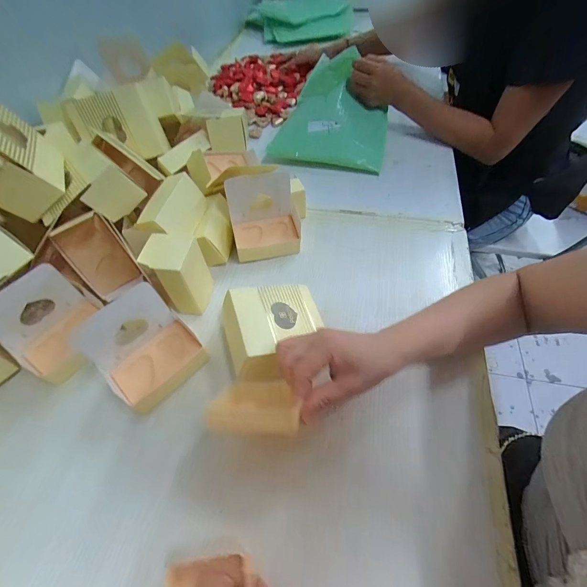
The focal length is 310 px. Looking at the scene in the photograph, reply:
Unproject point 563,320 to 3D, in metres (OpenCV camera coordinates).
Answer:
(0.275, 0.027, 0.321)

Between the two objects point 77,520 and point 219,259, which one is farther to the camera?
point 219,259

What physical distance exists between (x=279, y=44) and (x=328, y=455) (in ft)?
4.40

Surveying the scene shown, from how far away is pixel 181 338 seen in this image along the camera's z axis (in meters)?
0.39

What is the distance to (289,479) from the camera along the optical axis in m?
0.33

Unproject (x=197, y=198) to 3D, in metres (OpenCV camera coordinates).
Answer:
(-0.142, -0.140, 0.462)

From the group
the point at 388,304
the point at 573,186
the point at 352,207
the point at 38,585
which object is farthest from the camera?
the point at 573,186

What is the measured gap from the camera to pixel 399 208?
550mm

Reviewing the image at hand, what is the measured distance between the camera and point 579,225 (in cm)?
149.4

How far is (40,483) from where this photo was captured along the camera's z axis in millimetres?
333

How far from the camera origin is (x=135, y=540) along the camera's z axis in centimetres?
30.1

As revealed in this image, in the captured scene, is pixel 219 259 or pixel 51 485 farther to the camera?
pixel 219 259

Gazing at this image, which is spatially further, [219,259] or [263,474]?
[219,259]

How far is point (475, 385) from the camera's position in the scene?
1.189ft

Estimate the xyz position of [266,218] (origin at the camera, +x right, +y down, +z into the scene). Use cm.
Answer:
(-4.3, -11.9, 49.6)

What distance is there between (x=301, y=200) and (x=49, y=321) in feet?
1.26

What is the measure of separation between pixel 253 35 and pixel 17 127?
107.1cm

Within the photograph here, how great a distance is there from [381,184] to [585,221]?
1.51 meters

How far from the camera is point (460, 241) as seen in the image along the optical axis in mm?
498

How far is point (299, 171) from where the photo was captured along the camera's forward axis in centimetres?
63.7

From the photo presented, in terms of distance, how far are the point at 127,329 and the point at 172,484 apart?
174mm

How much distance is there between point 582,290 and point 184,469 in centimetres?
43.3

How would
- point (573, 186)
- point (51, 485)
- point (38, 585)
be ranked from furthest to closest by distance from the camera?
point (573, 186)
point (51, 485)
point (38, 585)
